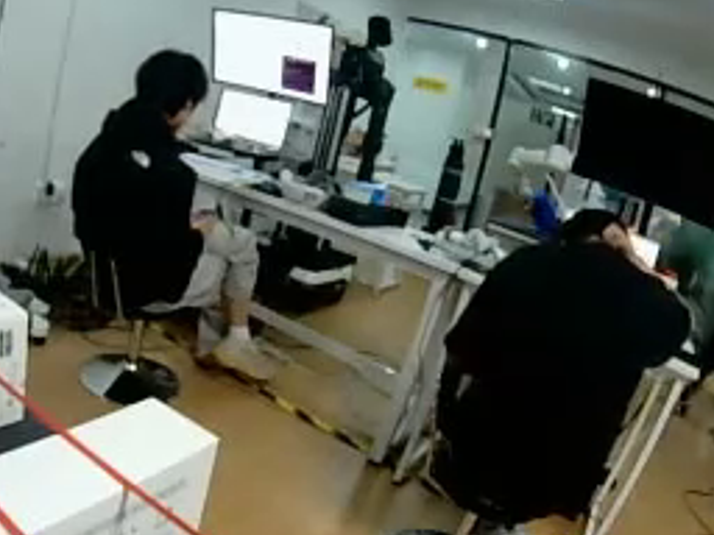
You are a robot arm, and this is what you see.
[INFO] nearer the camera, the spot at <416, 34> or the spot at <188, 1>: the spot at <188, 1>
[INFO] camera depth of the spot at <614, 65>: 5.4 m
[INFO] the spot at <425, 54> vs the spot at <71, 385> closest: the spot at <71, 385>
[INFO] the spot at <40, 146> distance to camera: 2.6 m
[INFO] d(the spot at <422, 12>, the spot at <188, 1>): 3.4 m
